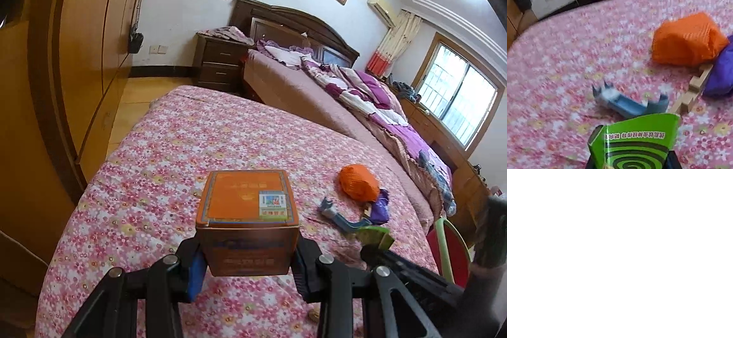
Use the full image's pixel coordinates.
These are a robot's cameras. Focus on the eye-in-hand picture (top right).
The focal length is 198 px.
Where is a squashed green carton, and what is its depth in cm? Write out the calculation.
Position in the image: (636, 150)
Endpoints: (590, 137), (663, 167)
Size in the image = √((663 - 590)² + (167 - 137)²) = 79 px
Physical size ≈ 4.5 cm
Distance = focal length · physical size / size in the image = 198 · 4.5 / 79 = 11.3 cm
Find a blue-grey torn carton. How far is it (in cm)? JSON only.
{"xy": [628, 105], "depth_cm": 16.2}
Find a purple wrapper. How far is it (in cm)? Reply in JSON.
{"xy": [728, 67], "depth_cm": 15.1}
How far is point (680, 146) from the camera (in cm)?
14.2
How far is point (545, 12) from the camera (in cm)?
173.0
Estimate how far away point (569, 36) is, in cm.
29.7
